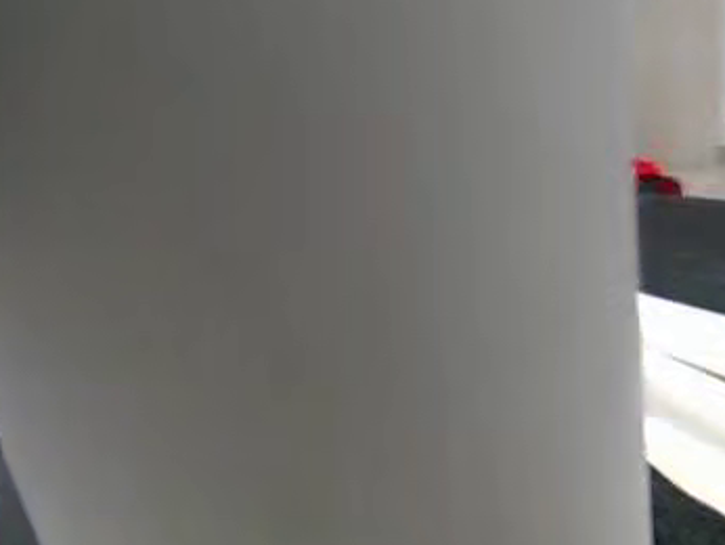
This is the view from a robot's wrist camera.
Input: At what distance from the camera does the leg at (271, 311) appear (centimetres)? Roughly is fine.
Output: roughly 5 cm
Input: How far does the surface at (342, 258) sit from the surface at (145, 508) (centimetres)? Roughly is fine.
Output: roughly 2 cm
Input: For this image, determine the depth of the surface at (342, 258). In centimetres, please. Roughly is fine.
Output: roughly 5 cm
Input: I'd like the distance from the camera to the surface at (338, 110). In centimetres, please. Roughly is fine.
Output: roughly 4 cm
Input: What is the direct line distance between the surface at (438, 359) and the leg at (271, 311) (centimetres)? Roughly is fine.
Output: roughly 1 cm
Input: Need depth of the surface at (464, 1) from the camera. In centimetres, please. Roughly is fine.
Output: roughly 4 cm
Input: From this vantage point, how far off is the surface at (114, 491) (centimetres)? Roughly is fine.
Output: roughly 5 cm
